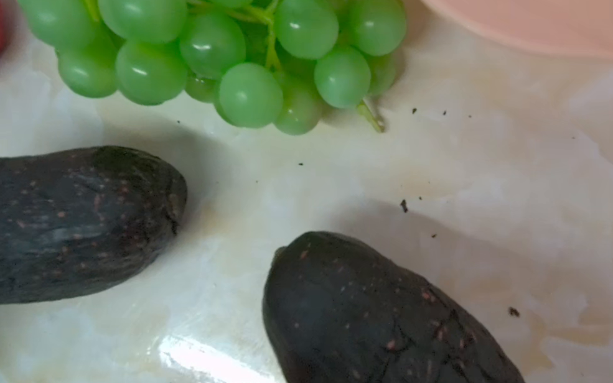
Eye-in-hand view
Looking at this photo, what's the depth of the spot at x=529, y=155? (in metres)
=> Roughly 0.142 metres.
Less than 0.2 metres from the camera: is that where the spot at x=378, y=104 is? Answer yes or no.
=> yes
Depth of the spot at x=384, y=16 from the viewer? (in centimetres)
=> 13.1 centimetres, roughly.
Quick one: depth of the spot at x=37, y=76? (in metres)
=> Close to 0.213 metres.
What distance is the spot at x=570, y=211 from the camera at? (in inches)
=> Estimated at 5.3 inches.
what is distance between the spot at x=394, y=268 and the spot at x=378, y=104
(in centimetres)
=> Just about 6.5 centimetres.
